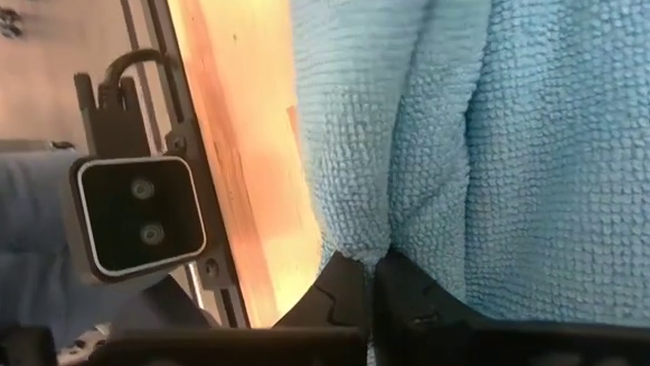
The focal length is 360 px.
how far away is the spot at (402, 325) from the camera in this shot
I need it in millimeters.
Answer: approximately 64 millimeters
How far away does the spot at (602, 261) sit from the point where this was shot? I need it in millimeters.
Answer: approximately 79 millimeters
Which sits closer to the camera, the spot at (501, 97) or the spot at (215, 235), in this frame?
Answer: the spot at (501, 97)
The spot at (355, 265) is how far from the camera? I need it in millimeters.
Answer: approximately 86 millimeters
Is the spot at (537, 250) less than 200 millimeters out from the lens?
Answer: yes
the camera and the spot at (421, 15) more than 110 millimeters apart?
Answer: no
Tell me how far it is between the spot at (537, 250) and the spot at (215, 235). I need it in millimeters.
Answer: approximately 119 millimeters
